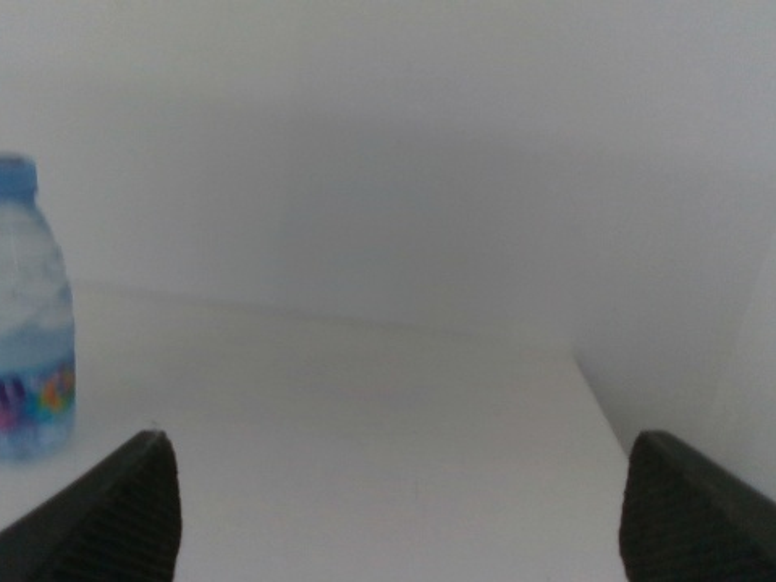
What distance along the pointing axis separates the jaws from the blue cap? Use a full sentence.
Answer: The remaining forward travel before the fingers are even with the blue cap is 26.3 centimetres.
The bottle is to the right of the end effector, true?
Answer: nope
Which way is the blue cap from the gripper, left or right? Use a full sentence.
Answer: Relative to the end effector, the blue cap falls on the left.
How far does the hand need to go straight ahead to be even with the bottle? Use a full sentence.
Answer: The forward distance from the fingertips along the gripper's pointing direction to the bottle is 25.1 centimetres.
